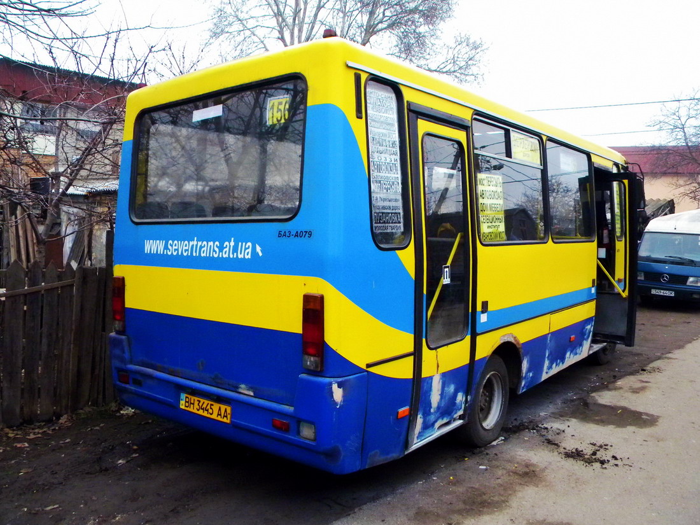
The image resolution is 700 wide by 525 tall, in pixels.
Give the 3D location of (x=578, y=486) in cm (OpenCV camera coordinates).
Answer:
(173, 170, 446)

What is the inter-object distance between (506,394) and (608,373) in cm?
344

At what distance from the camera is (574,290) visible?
674 cm

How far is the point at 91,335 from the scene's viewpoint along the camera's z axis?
5.79 metres

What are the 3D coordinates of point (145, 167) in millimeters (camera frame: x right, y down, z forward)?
(-1605, -744, 4617)

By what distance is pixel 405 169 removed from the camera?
12.8 ft

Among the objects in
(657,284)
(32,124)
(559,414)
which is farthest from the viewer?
(657,284)

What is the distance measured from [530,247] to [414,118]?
220cm

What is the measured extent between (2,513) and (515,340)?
4.19 m

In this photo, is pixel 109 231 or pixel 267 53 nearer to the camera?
pixel 267 53

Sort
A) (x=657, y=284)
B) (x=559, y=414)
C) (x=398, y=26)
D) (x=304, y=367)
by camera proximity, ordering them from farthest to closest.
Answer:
(x=398, y=26) → (x=657, y=284) → (x=559, y=414) → (x=304, y=367)

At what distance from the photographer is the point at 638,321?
12625 mm

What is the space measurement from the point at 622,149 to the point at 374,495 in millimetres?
54229

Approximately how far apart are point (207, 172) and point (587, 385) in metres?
5.68

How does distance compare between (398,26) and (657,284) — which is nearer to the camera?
(657,284)

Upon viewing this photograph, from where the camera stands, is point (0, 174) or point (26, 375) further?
point (0, 174)

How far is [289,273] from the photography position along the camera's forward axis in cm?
357

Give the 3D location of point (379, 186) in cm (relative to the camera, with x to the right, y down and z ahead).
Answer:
(19, -48, 371)

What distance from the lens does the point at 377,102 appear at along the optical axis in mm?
3756

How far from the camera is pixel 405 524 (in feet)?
12.4

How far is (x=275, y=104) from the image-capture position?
3.78 metres

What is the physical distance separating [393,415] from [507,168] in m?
2.64

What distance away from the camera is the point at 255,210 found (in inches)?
151
